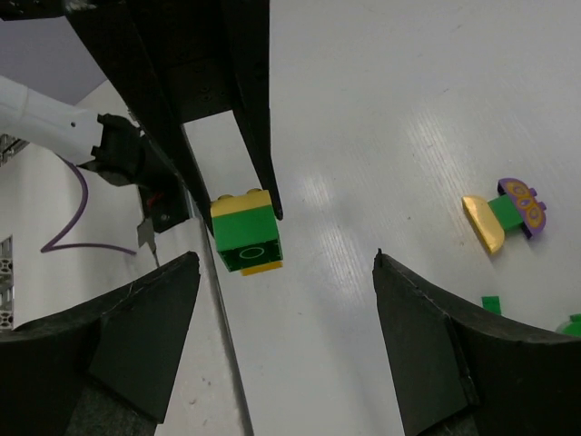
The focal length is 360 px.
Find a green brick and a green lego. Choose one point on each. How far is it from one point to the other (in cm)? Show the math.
Green brick: pixel (247, 238), depth ≈ 17.7 cm
Green lego: pixel (503, 208), depth ≈ 34.8 cm
Offset in the image plane ≈ 22.8 cm
Depth offset = 34.8 - 17.7 = 17.1 cm
Distance = √(offset in the image plane² + depth offset²) = √(22.8² + 17.1²) = 28.5 cm
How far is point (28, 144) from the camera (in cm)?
85.7
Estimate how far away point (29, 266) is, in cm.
74.9
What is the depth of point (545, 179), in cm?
36.4
